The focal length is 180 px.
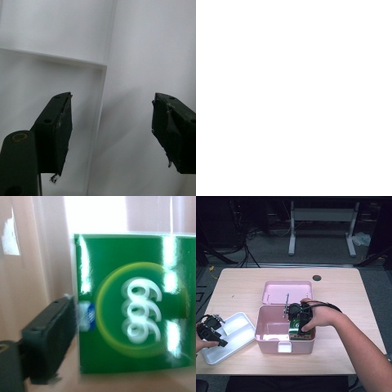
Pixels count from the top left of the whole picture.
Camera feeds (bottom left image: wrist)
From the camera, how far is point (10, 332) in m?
0.20

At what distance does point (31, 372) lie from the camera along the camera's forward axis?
0.229ft

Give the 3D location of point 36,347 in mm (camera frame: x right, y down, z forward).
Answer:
(-22, 19, 67)

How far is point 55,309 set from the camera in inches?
3.20

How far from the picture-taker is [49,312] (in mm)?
81

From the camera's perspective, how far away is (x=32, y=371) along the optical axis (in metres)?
0.07

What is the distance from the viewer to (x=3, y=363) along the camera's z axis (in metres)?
0.06

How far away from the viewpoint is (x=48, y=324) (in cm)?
7.1

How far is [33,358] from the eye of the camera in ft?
0.22

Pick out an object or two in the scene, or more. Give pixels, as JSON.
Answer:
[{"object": "green carton", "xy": [137, 304]}]

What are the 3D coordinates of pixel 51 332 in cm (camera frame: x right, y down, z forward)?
(-1.7, 1.4, 7.1)
